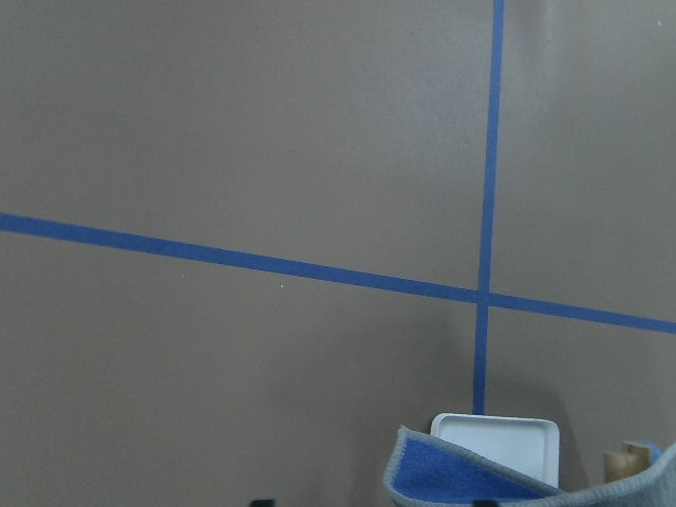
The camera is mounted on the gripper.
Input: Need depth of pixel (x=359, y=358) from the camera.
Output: 340mm
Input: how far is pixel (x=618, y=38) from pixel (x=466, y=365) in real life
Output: 355mm
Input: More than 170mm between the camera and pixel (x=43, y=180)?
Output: yes
